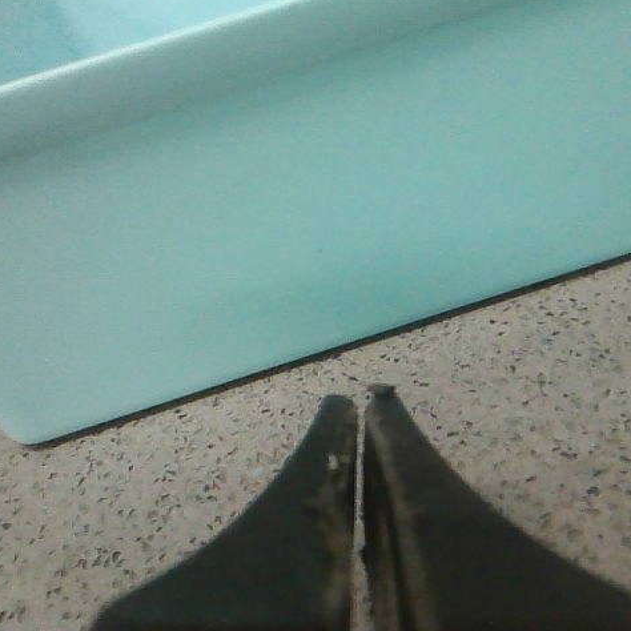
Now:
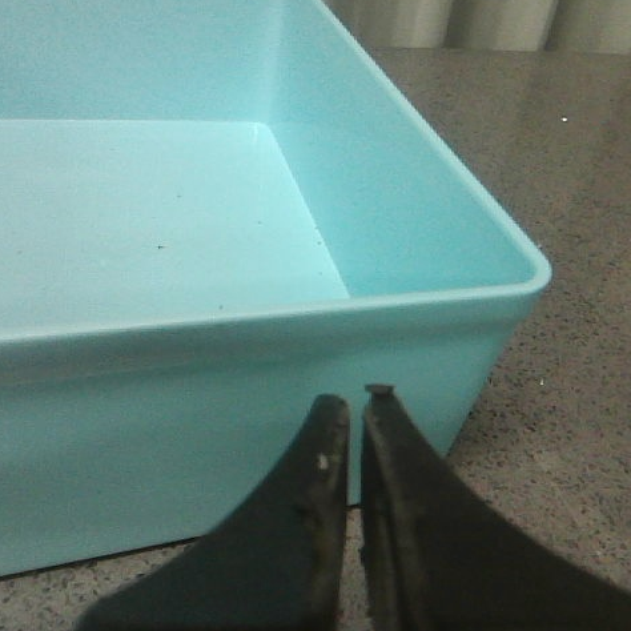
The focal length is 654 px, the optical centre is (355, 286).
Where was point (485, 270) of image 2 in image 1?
out of view
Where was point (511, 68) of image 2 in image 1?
out of view
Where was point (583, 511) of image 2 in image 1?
out of view
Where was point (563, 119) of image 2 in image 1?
out of view
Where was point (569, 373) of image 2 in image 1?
out of view
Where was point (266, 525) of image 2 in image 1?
on the gripper
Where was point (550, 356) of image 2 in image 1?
out of view
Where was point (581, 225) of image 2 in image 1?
out of view
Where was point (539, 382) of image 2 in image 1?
out of view
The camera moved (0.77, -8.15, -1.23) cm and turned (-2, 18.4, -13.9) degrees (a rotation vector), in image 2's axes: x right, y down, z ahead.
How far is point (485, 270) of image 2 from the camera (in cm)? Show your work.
Match in image 1: out of view, so can't triangulate
Depth by eye ~ 20.5 cm
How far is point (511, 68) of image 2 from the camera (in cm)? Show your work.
Match in image 1: out of view, so can't triangulate
Depth by eye ~ 63.6 cm
